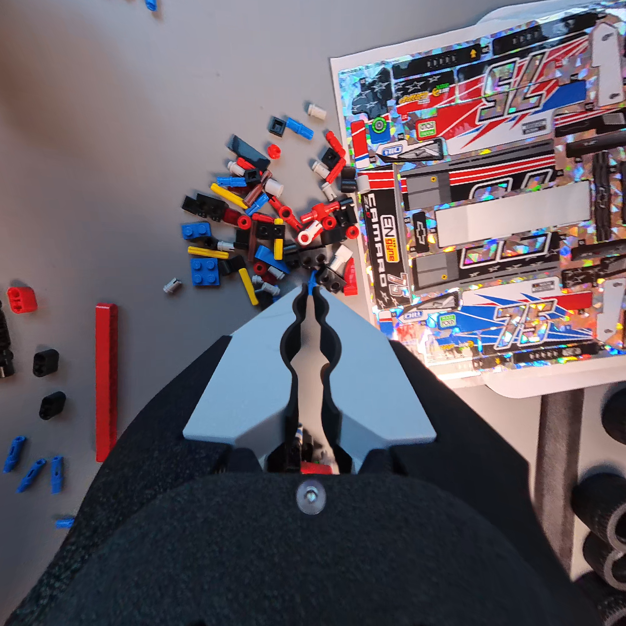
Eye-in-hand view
What depth would a depth sensor at the camera report for the point at (6, 149)?

147 mm

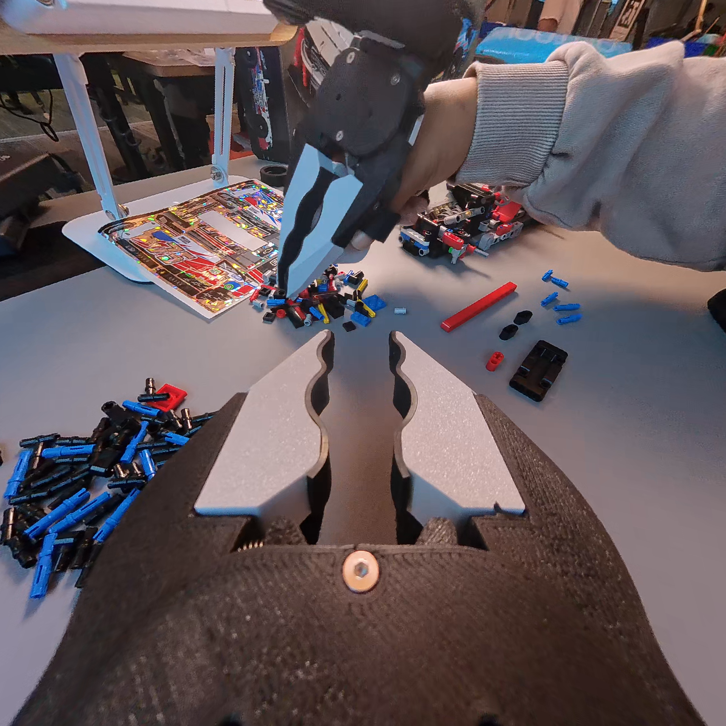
What depth would a depth sensor at the camera report for the point at (75, 544)?

138 mm

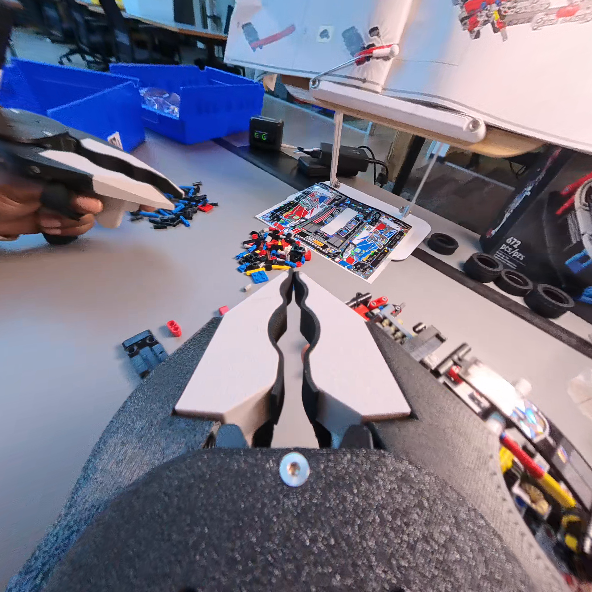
What depth would a depth sensor at the camera report for the point at (437, 22)?

250 mm

